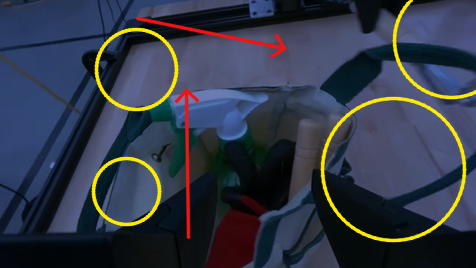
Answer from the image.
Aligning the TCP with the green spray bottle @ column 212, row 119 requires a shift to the left.
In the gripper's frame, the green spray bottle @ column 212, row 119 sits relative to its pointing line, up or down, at 0.2 in up.
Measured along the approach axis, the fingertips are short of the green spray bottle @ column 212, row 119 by 3.2 in.
